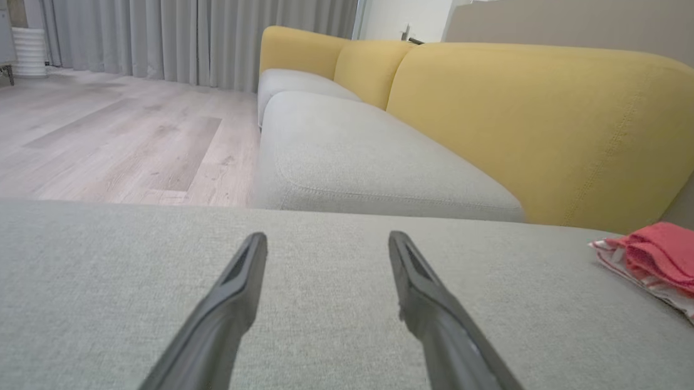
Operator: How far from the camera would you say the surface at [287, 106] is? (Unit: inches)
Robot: 42.3 inches
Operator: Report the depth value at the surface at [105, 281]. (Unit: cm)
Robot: 19.2 centimeters
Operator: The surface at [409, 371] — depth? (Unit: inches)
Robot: 7.0 inches
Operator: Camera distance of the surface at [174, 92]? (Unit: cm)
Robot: 255.9 centimeters
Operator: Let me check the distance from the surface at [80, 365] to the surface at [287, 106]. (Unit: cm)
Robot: 102.0 centimeters
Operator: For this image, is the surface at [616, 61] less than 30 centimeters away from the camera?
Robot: no
